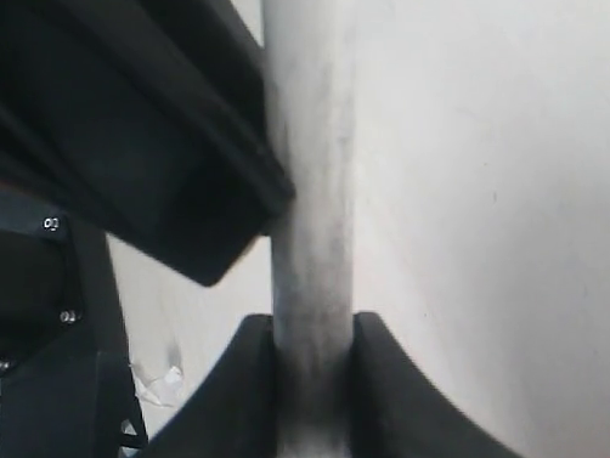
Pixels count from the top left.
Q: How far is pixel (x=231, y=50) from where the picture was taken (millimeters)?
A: approximately 97 millimetres
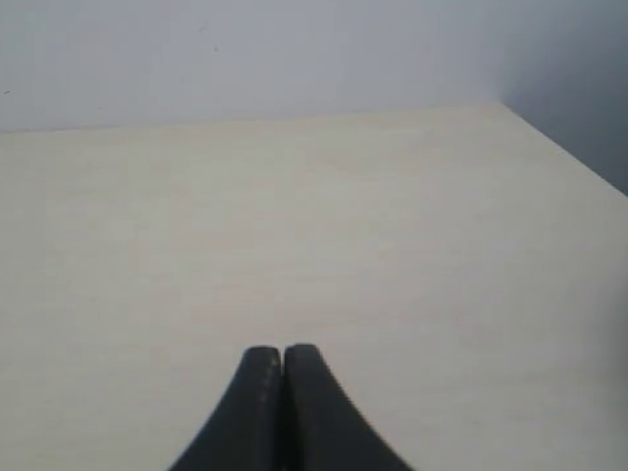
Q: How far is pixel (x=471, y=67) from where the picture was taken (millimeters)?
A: approximately 741 millimetres
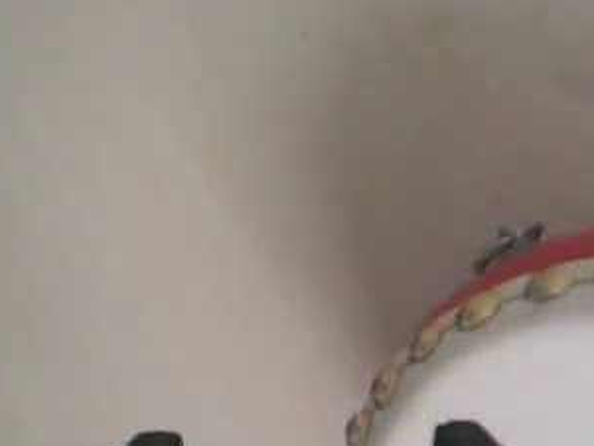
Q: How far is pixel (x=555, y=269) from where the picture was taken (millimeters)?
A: approximately 187 millimetres
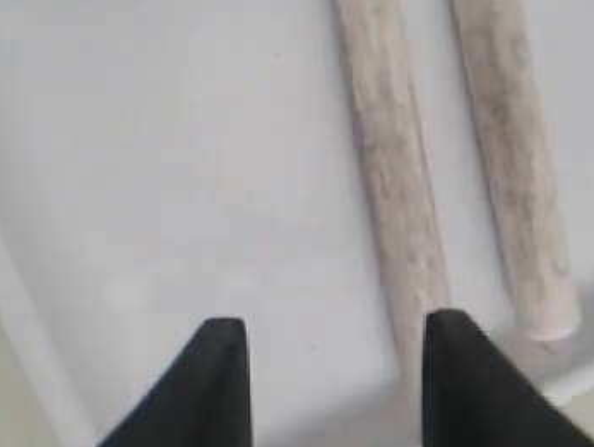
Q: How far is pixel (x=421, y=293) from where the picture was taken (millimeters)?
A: approximately 204 millimetres
